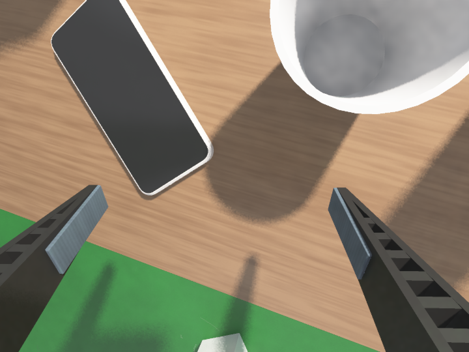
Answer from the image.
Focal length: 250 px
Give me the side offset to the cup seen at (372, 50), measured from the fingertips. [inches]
It comes to 3.4 inches to the right.
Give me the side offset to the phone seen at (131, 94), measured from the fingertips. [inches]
It comes to 2.8 inches to the left.
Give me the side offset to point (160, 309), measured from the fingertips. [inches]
It comes to 2.3 inches to the left.
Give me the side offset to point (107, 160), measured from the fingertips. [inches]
It comes to 3.9 inches to the left.
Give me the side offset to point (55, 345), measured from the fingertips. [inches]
It comes to 7.1 inches to the left.
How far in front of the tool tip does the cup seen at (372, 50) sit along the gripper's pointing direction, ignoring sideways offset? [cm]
It's 8.3 centimetres.
